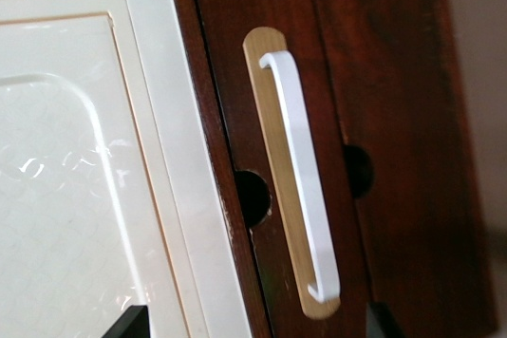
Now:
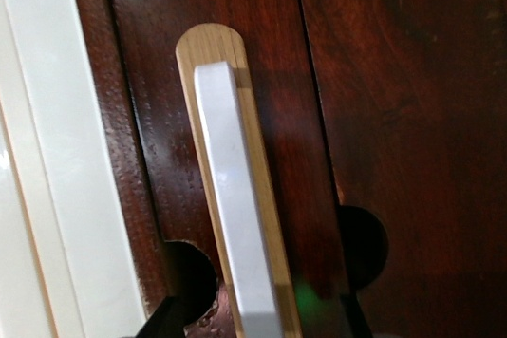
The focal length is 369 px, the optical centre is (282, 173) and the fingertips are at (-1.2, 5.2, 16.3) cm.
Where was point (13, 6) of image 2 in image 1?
[133, 9]
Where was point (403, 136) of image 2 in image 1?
[381, 101]
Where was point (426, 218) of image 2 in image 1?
[396, 153]
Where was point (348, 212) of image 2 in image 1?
[349, 149]
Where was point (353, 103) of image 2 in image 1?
[351, 81]
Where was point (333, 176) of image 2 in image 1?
[340, 126]
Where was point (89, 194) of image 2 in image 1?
[185, 138]
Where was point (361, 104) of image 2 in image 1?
[356, 81]
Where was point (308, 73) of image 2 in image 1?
[323, 61]
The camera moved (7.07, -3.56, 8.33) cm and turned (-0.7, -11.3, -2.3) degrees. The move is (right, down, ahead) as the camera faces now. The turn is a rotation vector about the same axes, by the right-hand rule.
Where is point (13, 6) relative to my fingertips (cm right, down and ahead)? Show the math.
Match in image 1: (133, 9)
Lens distortion: small
Without the rotation = (133, 9) rotated by (0.7, 11.3, 2.3) degrees = (218, 9)
Disparity in x = 218 - 13 = 205 px
Pixels from centre = 218 - 282 = -64 px
Depth = (focal length × move right - pixels from centre × move ahead) / disparity = (369 × 7.07 - (-64) × 8.33) / 205 = (2608.83 - (-533.12)) / 205 = 3141.95 / 205 = 15.3 cm
Right of the camera = (x - centre x) × depth / focal length = (13 - 282) × 15.3 / 369 = -11.2 cm
Down from the camera = (y - centre y) × depth / focal length = (6 - 173) × 15.3 / 369 = -6.9 cm
Offset = (right, down, depth) - fingertips = (-11.2, -6.9, 15.3) - (-1.2, 5.2, 16.3) = (-10.0, -12.1, -1.0) cm
If I closed now, would that point be between the fingertips? no
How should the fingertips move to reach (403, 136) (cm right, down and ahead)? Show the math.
Match in image 1: (381, 101)
Lens distortion: small
Without the rotation = (381, 101) rotated by (0.7, 11.3, 2.3) degrees = (468, 96)
Disparity in x = 468 - 403 = 65 px
Pixels from centre = 468 - 282 = 186 px
Depth = (focal length × move right - pixels from centre × move ahead) / disparity = (369 × 7.07 - 186 × 8.33) / 65 = (2608.83 - 1549.38) / 65 = 1059.45 / 65 = 16.3 cm
Right of the camera = (x - centre x) × depth / focal length = (403 - 282) × 16.3 / 369 = 5.3 cm
Down from the camera = (y - centre y) × depth / focal length = (136 - 173) × 16.3 / 369 = -1.6 cm
Offset = (right, down, depth) - fingertips = (5.3, -1.6, 16.3) - (-1.2, 5.2, 16.3) = (6.5, -6.8, 0.0) cm
If I closed now, would that point be between the fingertips? no
